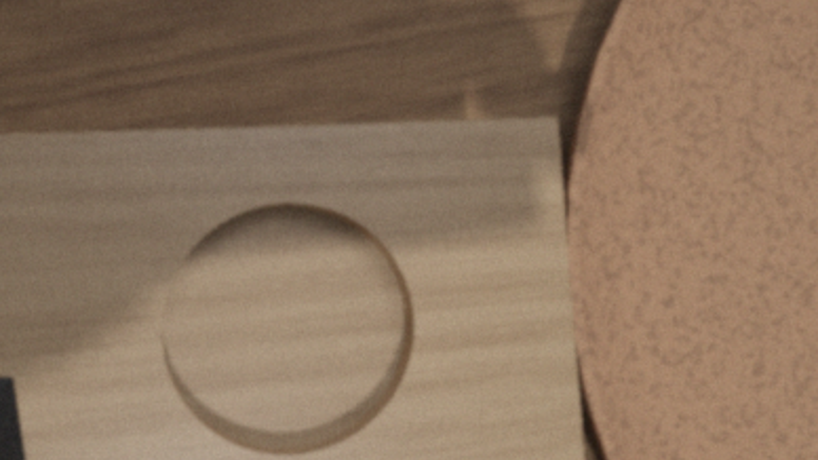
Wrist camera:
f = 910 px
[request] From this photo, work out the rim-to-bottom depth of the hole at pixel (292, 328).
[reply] 0.007 metres
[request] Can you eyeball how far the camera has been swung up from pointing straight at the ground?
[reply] 15 deg
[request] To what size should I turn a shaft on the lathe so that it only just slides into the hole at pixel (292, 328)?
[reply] 0.043 metres
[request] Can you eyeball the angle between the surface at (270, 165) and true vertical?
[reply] 90 deg
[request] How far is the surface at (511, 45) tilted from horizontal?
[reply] 0 deg
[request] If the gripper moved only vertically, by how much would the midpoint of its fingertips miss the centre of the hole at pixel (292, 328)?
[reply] 0.016 metres
